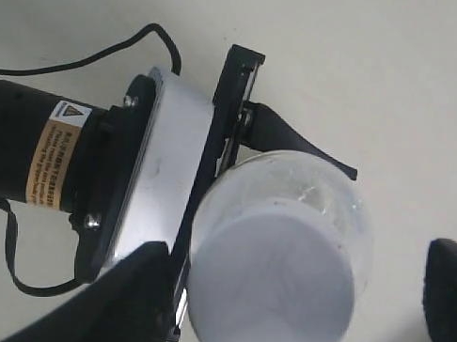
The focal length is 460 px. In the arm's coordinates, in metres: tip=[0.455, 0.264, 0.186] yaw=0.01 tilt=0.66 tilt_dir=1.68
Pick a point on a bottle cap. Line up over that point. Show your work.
Bottle cap: at (275, 301)
Going straight down, the gripper lands at: (301, 274)
Error right in the picture ≈ -0.005 m
Error up in the picture ≈ -0.006 m
Picture right, in the arm's axes = (cos(yaw), sin(yaw)) = (cos(0.01), sin(0.01)) = (1.000, 0.010)
Picture up, in the arm's axes = (-sin(yaw), cos(yaw)) = (-0.010, 1.000)
Move = error right × picture right + error up × picture up = -0.005 × (1.000, 0.010) + (-0.006) × (-0.010, 1.000) = (-0.005, -0.006) m
Target = tip + move = (0.455, 0.264) + (-0.005, -0.006) = (0.450, 0.258) m
Distance to move = √((-0.005)² + (-0.006)²) = 0.008 m
Lined up already (within 0.02 m)? 0.008 < 0.02, so yes
